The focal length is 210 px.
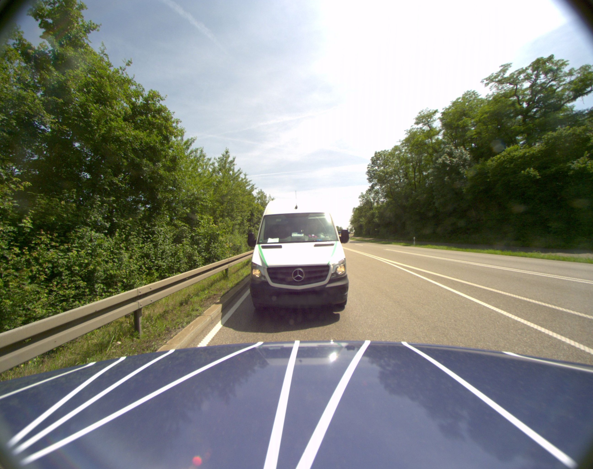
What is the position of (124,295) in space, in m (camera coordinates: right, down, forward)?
(-4.73, 1.58, 5.67)

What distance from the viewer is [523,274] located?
24.8ft

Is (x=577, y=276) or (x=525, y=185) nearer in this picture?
(x=577, y=276)

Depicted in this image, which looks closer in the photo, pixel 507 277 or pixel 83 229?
pixel 83 229

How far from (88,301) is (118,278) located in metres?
0.75

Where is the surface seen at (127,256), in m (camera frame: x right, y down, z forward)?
(-4.99, 0.57, 6.11)

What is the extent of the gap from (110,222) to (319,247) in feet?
18.8

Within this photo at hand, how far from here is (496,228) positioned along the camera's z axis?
2368 centimetres

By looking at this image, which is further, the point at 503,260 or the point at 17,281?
the point at 503,260

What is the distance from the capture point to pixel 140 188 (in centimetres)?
632

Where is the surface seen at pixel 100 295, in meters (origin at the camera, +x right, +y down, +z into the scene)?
(-4.64, 1.37, 4.89)

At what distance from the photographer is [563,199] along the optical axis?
1644 centimetres

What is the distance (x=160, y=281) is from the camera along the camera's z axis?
705cm

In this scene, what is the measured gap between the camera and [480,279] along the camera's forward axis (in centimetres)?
694

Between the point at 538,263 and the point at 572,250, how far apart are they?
30.6ft

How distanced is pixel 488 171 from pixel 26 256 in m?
28.6

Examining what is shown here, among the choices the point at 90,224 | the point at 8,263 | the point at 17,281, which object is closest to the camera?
the point at 8,263

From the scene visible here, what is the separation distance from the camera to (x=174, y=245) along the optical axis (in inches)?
368

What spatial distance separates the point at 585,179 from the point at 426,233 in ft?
62.1

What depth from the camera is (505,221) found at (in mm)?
20942

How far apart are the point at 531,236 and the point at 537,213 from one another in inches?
80.3

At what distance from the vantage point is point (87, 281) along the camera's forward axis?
4.64 metres

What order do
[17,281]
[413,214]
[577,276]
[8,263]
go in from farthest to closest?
[413,214]
[577,276]
[17,281]
[8,263]
